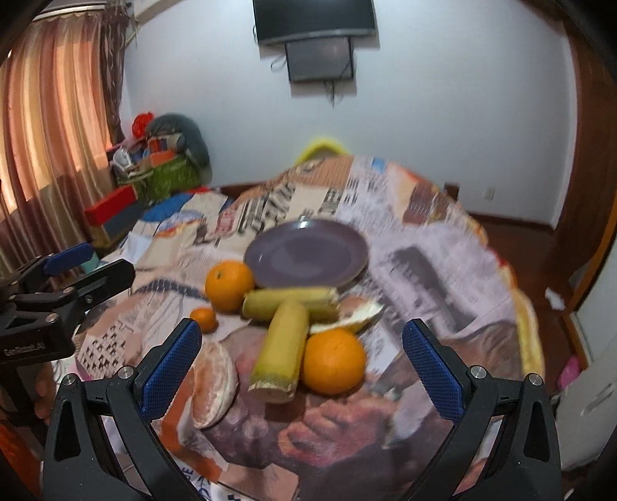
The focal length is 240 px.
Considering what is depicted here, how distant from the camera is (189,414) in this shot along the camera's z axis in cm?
17.4

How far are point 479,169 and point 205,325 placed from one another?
1.836m

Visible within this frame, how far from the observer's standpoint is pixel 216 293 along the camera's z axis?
11.08 inches

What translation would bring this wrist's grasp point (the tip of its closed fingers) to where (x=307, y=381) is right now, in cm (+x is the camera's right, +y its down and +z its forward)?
(0.4, 7.2, 5.8)

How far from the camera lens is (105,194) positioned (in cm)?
130.9

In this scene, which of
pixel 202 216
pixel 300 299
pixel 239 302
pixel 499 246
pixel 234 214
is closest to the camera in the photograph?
pixel 300 299

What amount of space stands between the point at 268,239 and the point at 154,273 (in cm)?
24.4

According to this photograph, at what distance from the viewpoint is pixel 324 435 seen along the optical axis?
0.155 meters

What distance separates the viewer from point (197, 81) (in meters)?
1.281

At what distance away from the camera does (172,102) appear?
1401 mm

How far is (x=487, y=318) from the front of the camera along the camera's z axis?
0.247 meters

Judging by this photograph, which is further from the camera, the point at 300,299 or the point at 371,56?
the point at 371,56

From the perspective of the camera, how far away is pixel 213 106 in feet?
4.596

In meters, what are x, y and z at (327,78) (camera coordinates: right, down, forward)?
(0.154, -1.047, 1.119)

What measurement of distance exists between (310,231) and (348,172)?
13.60 inches

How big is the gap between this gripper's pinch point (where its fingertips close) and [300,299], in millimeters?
118

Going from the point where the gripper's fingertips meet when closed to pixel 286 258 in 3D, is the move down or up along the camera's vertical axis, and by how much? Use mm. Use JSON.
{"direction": "up", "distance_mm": 32}

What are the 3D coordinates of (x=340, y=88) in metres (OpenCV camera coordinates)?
(0.242, -1.032, 1.199)

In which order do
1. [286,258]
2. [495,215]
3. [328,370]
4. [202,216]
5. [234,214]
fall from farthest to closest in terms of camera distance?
[495,215] > [202,216] > [234,214] > [286,258] > [328,370]

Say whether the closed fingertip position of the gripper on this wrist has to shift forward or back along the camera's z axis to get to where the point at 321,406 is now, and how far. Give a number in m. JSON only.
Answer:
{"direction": "forward", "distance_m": 0.052}

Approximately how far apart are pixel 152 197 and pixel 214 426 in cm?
170.3

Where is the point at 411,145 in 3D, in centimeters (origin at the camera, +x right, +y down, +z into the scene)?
(71.7, -72.1, 131.7)

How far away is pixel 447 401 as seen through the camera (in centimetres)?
6.2

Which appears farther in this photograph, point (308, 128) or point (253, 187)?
point (308, 128)

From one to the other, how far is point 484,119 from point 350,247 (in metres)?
1.588

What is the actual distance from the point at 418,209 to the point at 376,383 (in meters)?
0.448

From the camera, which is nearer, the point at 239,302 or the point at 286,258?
the point at 239,302
